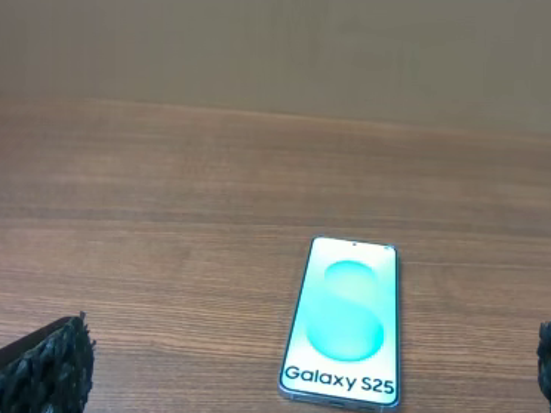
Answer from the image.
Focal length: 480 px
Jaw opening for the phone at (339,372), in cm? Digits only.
6.7
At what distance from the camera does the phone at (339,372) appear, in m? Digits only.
0.281
